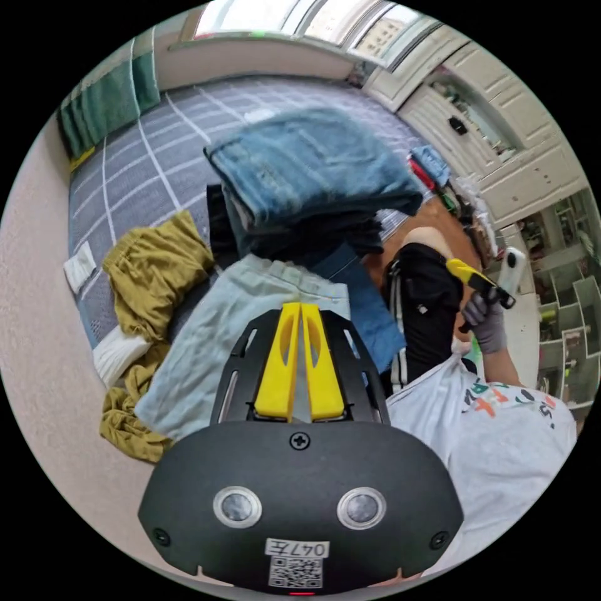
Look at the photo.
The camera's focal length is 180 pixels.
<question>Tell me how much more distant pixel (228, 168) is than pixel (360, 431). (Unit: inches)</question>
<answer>5.3 inches</answer>
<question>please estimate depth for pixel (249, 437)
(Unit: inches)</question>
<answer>1.8 inches</answer>
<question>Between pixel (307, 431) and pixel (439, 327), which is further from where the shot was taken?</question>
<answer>pixel (439, 327)</answer>
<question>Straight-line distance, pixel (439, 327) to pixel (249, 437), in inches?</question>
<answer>18.7 inches</answer>
